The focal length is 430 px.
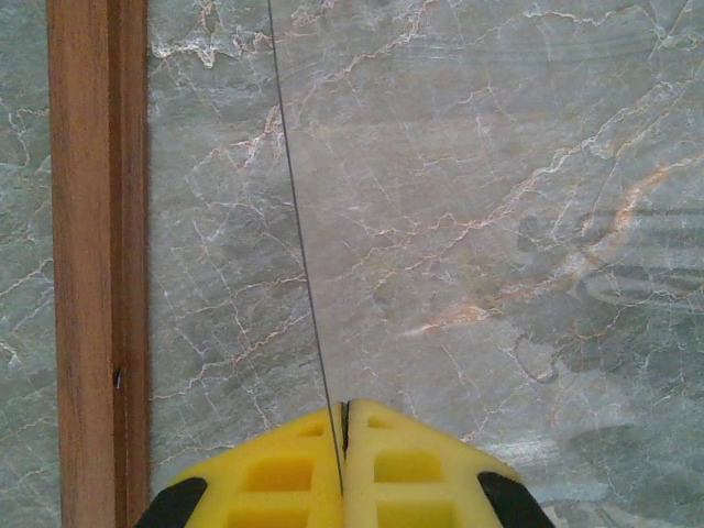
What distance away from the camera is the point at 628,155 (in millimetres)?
164

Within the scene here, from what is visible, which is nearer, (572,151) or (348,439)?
(348,439)

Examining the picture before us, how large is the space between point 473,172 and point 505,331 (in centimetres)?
6.1

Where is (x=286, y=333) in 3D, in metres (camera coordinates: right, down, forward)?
(-0.021, 0.024, 0.149)

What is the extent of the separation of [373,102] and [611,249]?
4.27 inches

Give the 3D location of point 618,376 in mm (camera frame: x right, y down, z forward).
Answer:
(111, 46, 175)

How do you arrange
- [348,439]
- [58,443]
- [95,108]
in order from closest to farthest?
[348,439]
[95,108]
[58,443]

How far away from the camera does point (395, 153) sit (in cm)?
14.8

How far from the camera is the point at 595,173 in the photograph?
6.40 inches

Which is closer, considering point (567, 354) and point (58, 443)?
point (58, 443)

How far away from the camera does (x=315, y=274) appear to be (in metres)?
0.15

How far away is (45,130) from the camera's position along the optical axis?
12.8cm

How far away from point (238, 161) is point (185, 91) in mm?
26

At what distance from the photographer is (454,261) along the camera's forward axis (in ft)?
0.51

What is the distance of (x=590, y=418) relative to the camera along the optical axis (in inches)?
6.90

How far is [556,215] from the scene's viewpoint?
16.2 centimetres

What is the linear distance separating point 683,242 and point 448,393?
114mm

